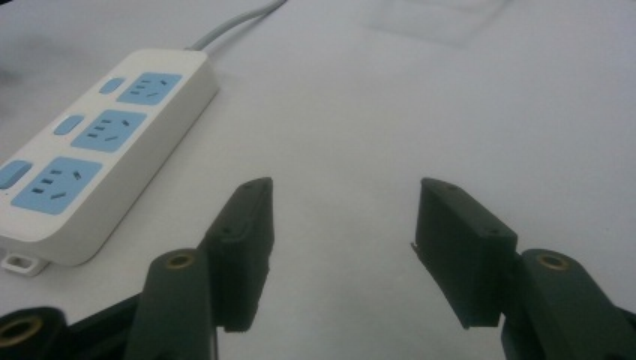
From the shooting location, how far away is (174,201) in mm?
191

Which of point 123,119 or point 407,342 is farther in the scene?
point 123,119

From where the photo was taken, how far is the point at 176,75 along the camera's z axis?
0.738 feet

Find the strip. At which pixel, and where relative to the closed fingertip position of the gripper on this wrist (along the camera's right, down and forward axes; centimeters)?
(96, 141), offset (-13.7, -2.9, 7.5)

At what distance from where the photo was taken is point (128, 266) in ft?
0.55

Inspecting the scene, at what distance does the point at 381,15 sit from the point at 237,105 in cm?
17.0

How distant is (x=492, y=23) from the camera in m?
0.28

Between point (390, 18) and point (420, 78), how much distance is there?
96 mm

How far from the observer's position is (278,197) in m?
0.19

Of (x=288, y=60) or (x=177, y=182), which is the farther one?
(x=288, y=60)

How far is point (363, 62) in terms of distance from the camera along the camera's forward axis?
0.26 meters

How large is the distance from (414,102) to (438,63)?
53mm

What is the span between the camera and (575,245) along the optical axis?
0.500 ft

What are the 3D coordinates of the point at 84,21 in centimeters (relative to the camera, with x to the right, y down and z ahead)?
(-26.4, -17.9, 36.7)

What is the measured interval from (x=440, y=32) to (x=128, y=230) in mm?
281

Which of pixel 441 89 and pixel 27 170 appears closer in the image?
pixel 27 170

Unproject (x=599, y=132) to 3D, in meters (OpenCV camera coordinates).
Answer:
(0.169, -0.028, 0.194)

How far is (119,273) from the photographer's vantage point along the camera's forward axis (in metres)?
0.17
